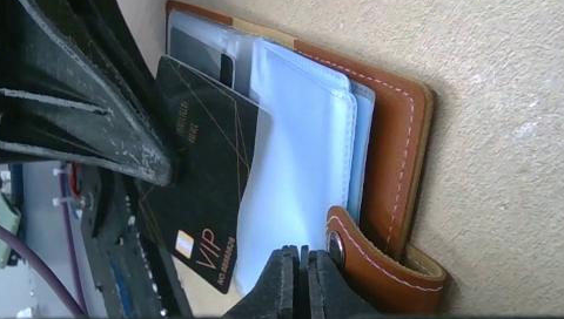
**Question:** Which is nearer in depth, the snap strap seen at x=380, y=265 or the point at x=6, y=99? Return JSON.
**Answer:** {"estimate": "snap strap seen at x=380, y=265"}

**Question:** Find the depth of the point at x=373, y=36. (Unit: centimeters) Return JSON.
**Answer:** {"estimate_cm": 13.6}

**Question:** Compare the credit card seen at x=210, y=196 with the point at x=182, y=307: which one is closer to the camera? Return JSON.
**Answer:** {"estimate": "credit card seen at x=210, y=196"}

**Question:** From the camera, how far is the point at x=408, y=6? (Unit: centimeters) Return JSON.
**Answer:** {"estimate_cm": 12.5}

